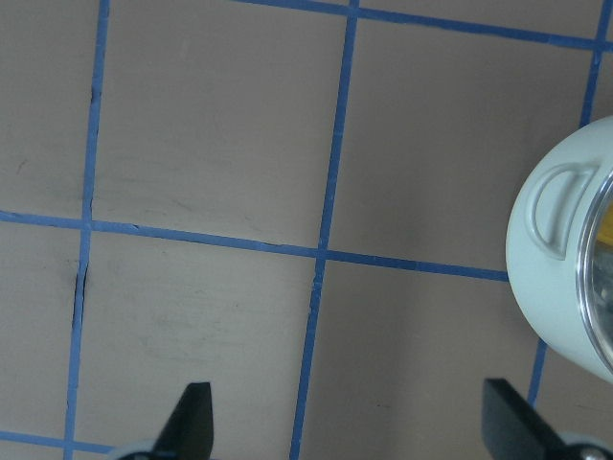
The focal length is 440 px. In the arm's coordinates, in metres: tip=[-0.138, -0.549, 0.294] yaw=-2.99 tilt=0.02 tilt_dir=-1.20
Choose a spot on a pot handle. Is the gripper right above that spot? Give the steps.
Pot handle: pixel (581, 172)
Where the gripper would land: (322, 263)
Offset right in the picture ≈ 0.197 m
Offset up in the picture ≈ 0.085 m
Picture right, in the arm's axes = (cos(yaw), sin(yaw)) = (cos(-2.99), sin(-2.99)) = (-0.989, -0.151)
Picture up, in the arm's axes = (-sin(yaw), cos(yaw)) = (0.151, -0.989)
Move = offset right × picture right + offset up × picture up = 0.197 × (-0.989, -0.151) + 0.085 × (0.151, -0.989) = (-0.182, -0.114) m
Target = tip + move = (-0.138, -0.549) + (-0.182, -0.114) = (-0.320, -0.663) m
Length of the move = √((-0.182)² + (-0.114)²) = 0.215 m
Lined up (within 0.02 m)? 0.215 ≥ 0.02, so no
